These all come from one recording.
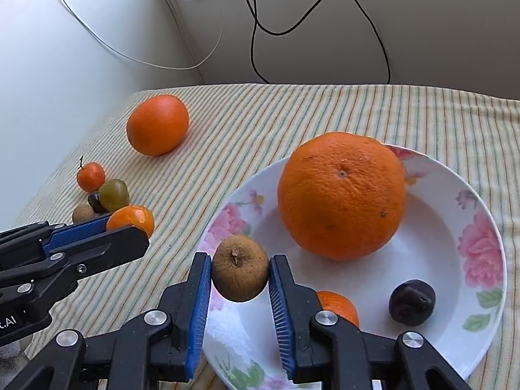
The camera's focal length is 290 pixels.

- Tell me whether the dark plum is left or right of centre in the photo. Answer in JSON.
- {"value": "right"}
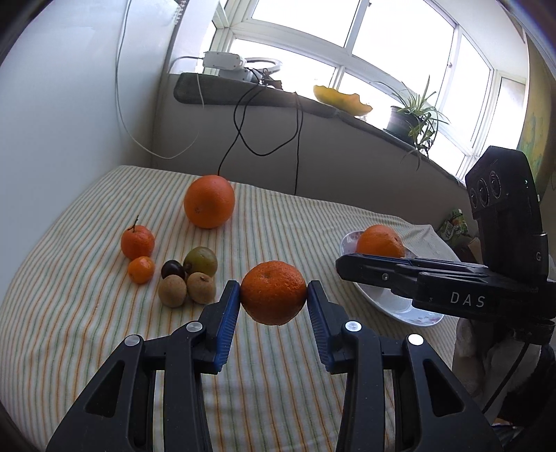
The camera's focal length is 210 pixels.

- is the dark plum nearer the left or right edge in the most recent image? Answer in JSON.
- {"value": "left"}
